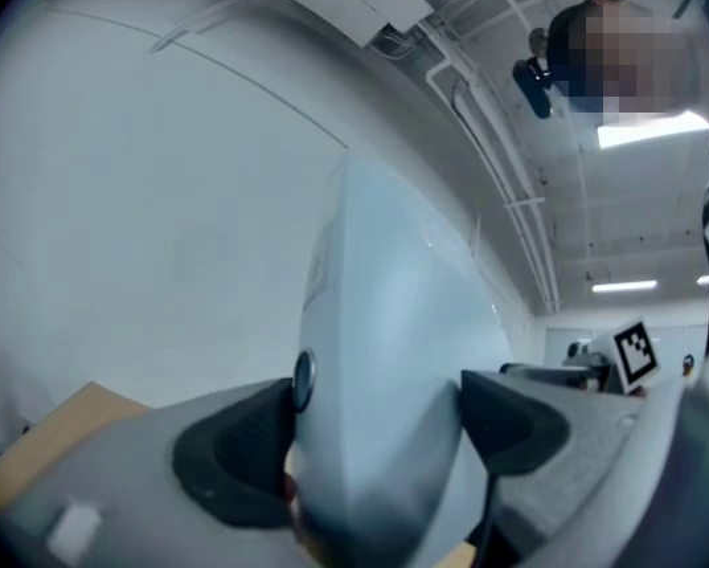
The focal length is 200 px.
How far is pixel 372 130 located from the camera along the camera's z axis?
1.222 metres

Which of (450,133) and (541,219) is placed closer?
(541,219)

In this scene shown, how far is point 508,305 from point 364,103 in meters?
3.151

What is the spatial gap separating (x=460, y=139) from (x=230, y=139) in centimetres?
262.9

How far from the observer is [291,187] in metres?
0.884

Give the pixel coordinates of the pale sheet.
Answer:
(392,379)

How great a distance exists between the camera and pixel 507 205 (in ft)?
5.534

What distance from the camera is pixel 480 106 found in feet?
3.205

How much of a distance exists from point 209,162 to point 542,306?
5986 millimetres

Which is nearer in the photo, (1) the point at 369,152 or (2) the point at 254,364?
(2) the point at 254,364

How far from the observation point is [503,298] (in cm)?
239.1

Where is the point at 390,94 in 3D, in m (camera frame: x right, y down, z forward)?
(0.293, -1.747, 1.395)

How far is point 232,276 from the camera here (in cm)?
72.9

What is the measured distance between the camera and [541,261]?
227.1cm

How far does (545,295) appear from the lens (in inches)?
118.67

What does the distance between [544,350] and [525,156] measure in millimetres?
4405

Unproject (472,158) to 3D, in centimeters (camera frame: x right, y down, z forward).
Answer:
(162.0, -176.9, 221.5)

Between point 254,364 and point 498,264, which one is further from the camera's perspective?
point 498,264
